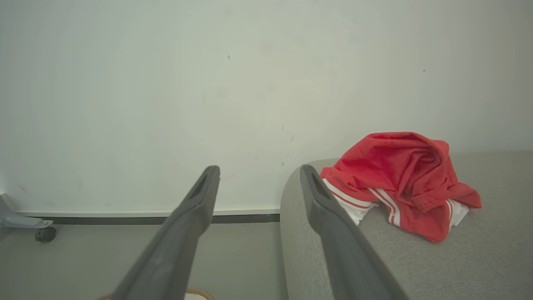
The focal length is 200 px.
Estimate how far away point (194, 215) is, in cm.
8.3
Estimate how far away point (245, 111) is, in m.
0.615
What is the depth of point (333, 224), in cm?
7.6
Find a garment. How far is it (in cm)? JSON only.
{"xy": [393, 171], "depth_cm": 29.5}
